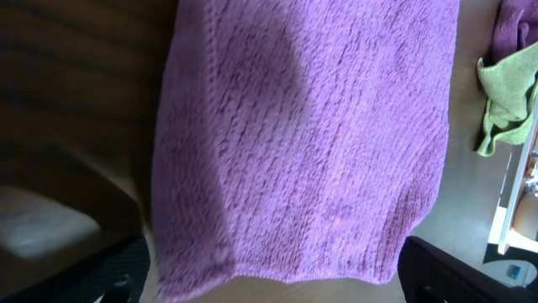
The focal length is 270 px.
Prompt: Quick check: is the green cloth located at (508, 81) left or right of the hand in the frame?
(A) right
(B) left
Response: A

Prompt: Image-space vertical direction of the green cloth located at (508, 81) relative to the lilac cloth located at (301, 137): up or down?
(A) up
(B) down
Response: A

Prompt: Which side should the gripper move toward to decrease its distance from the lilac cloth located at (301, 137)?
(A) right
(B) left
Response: A

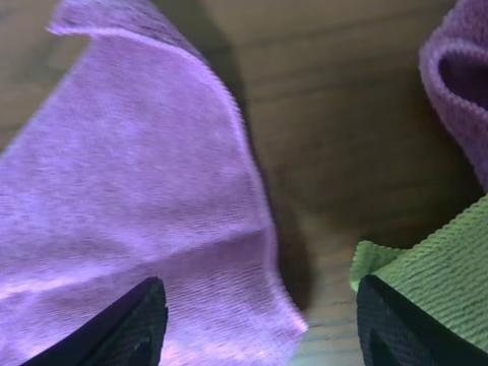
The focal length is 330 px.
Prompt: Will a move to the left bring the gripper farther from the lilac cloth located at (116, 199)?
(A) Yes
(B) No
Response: B

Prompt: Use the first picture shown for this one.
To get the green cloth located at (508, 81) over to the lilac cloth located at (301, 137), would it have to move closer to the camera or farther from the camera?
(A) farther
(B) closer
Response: B

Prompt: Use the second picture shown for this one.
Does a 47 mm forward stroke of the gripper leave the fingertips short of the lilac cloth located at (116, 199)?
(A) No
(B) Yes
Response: B

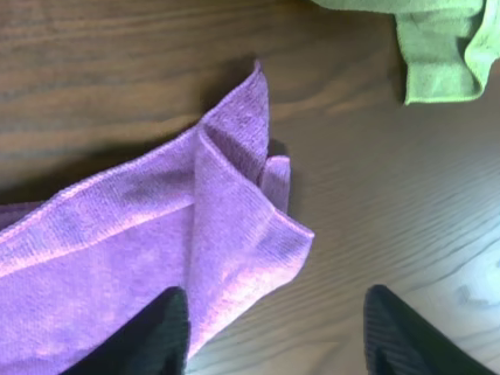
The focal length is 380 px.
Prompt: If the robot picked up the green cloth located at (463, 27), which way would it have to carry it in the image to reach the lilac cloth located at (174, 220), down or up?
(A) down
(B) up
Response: A

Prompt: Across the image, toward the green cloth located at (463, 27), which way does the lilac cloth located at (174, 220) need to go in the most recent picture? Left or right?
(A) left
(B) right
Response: B

